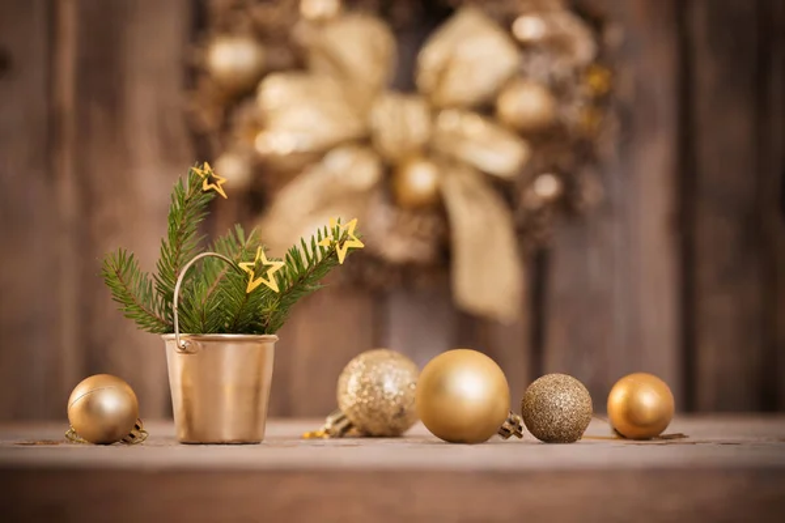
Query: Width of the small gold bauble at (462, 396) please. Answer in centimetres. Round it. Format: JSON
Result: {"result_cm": 6}
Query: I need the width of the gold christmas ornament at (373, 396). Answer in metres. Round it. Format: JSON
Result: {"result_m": 0.06}
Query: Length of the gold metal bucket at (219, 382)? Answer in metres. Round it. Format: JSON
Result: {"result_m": 0.12}
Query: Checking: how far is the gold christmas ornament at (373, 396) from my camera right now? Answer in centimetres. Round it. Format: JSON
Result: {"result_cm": 102}
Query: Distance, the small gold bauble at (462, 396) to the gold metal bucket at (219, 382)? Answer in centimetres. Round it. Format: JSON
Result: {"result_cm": 15}
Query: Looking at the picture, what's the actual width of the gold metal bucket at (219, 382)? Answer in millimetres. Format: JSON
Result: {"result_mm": 63}
